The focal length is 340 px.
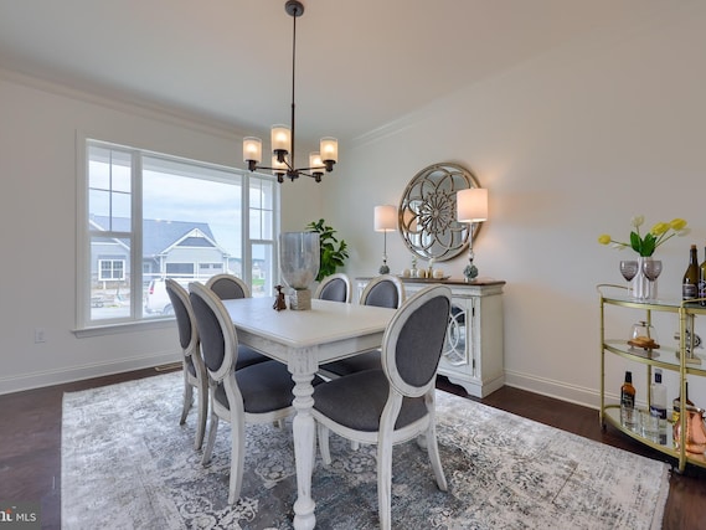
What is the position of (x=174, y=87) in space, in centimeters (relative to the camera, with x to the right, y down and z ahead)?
(-165, -164, 316)

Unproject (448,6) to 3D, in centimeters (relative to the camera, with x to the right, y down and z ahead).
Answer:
(61, -164, 218)

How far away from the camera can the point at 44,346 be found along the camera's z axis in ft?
9.89

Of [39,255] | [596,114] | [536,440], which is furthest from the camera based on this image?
[39,255]

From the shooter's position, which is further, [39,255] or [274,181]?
[274,181]

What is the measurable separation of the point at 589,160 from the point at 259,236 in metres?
3.61

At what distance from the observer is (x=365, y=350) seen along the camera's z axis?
1.60 m

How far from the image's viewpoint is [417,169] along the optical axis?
3728 millimetres

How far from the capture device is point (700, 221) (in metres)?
2.12

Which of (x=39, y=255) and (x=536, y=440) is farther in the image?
(x=39, y=255)

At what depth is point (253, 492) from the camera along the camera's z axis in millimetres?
1610

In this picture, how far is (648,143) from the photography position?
7.56 feet

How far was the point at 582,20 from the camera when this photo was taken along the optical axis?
2302 mm

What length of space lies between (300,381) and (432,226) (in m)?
2.55

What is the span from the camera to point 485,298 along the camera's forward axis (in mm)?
2789

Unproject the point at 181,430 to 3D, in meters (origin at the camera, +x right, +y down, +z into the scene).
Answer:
(-1.10, 1.06, 2.20)

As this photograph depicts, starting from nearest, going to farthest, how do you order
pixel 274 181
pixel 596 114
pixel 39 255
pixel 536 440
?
pixel 536 440 < pixel 596 114 < pixel 39 255 < pixel 274 181

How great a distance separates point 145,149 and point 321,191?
7.44ft

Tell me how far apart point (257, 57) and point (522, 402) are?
3392 mm

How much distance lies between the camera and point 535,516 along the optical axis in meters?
1.44

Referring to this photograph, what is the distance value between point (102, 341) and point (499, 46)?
4310mm

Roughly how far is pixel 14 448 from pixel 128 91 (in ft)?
9.74

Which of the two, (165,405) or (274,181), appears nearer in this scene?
(165,405)
